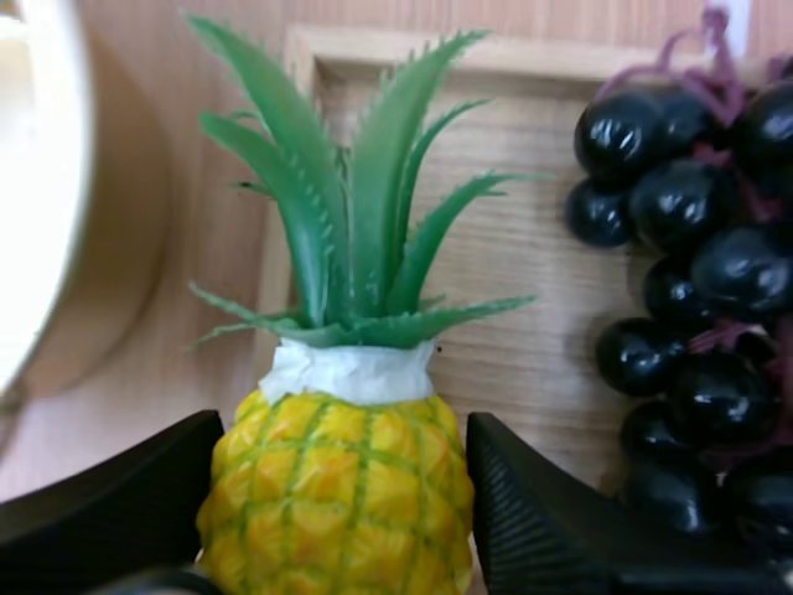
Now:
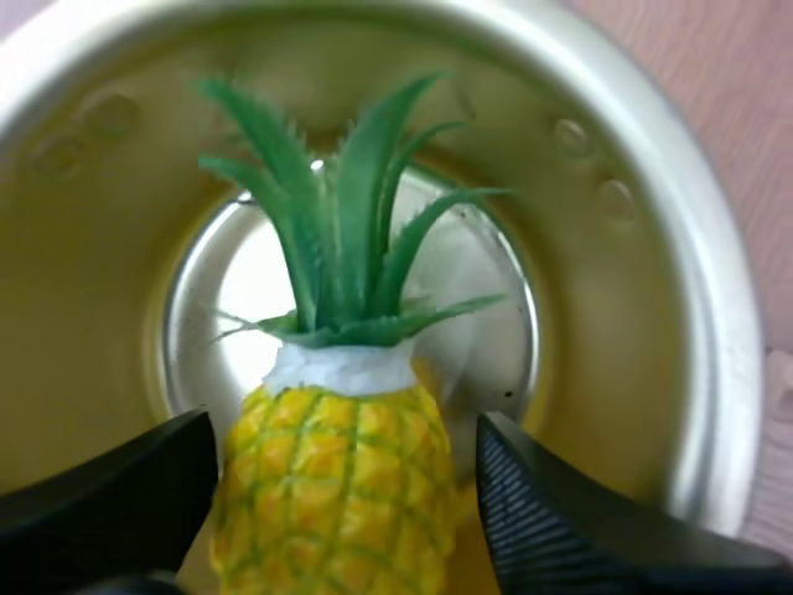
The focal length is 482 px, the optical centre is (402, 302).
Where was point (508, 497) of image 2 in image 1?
on the gripper
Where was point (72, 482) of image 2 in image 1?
on the gripper
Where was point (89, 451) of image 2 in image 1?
out of view
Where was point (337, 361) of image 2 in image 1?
moved
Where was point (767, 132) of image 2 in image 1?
out of view
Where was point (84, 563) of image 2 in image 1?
on the gripper
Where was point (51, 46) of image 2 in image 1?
out of view
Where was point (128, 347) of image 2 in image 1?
out of view
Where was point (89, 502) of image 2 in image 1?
on the gripper
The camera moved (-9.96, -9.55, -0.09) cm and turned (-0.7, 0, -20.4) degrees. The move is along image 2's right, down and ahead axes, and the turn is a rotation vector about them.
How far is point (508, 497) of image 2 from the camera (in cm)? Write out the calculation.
Same point in image 1: it moves with the camera, so can't triangulate
Depth by eye ≈ 9.1 cm
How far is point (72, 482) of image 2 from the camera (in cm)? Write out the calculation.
Same point in image 1: it moves with the camera, so can't triangulate
Depth by eye ≈ 7.5 cm
